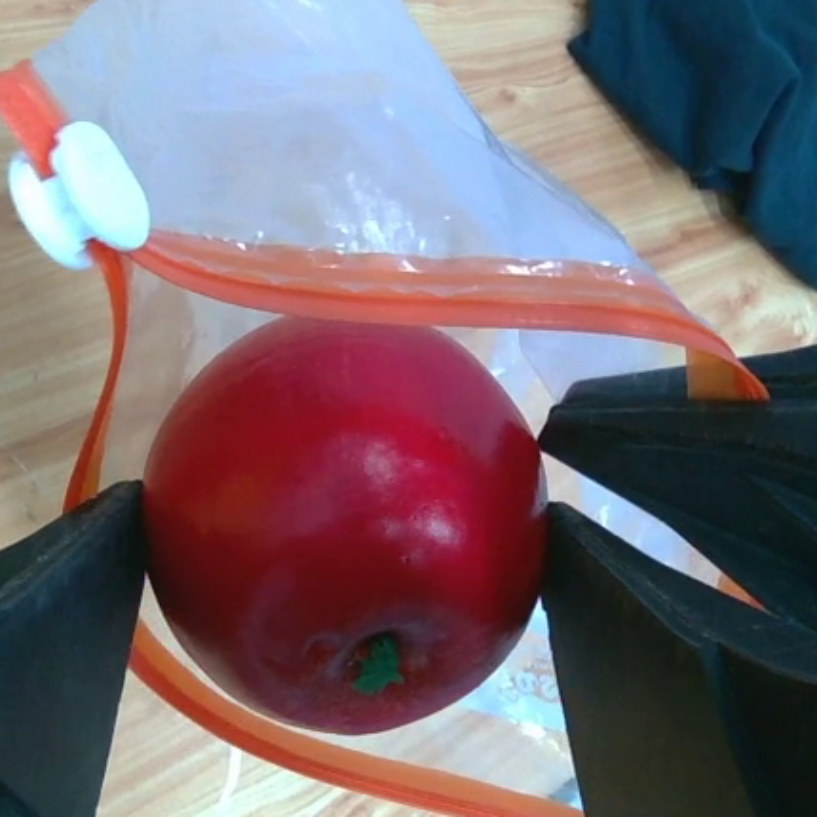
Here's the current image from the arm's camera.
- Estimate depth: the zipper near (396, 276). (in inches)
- Looks like 4.9 in.
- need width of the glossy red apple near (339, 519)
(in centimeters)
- 6.9 cm, roughly.
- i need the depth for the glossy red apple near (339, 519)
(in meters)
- About 0.110 m.
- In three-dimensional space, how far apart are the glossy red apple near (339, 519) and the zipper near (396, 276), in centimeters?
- About 4.3 cm apart.
